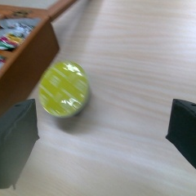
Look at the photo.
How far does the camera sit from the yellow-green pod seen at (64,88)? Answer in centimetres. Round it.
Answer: 17 centimetres
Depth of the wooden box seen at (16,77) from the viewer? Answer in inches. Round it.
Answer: 7 inches
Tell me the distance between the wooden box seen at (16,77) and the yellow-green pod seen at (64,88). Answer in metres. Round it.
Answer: 0.05 metres
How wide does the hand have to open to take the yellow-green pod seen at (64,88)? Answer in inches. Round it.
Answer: 2 inches
